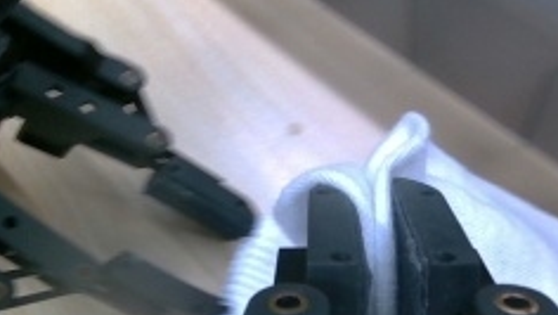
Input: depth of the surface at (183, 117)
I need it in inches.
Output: 9.3
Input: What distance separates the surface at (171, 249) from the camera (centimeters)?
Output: 20.4
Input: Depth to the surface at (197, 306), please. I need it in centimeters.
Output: 16.4
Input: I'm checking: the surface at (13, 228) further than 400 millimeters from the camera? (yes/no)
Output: no
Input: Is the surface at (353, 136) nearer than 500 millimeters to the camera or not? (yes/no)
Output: yes
